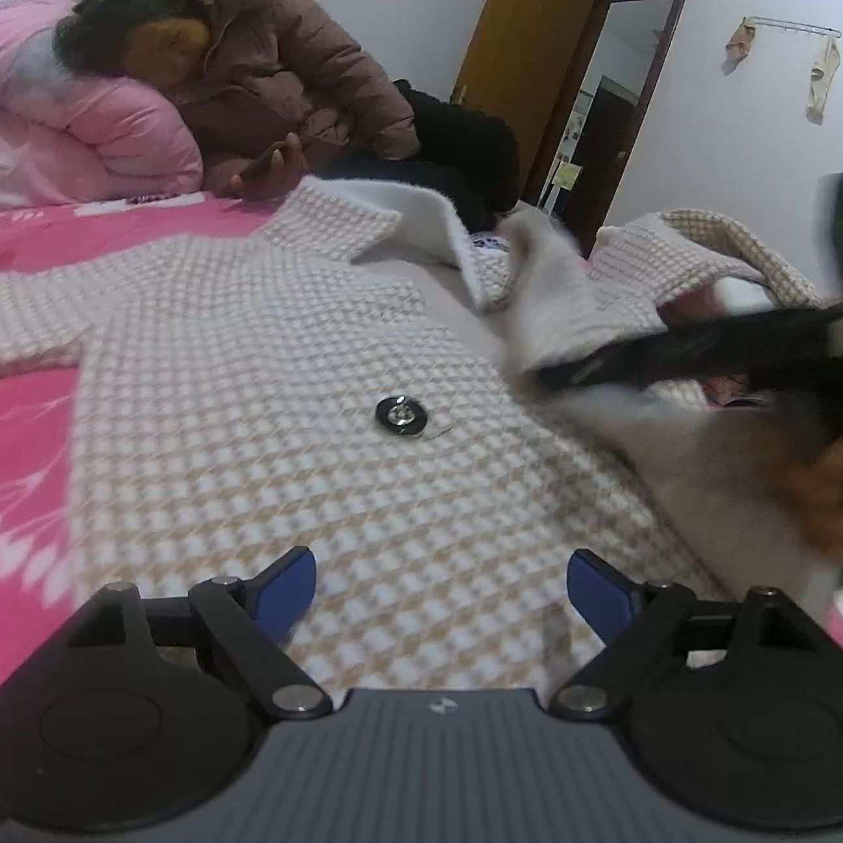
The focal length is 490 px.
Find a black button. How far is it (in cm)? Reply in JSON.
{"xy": [400, 415], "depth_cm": 25.1}
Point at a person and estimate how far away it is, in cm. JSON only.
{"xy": [282, 98], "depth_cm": 61.5}
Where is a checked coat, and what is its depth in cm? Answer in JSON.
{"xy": [282, 415], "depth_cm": 22.4}
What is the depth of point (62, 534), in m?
0.134
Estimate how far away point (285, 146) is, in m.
0.514
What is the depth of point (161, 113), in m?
0.493
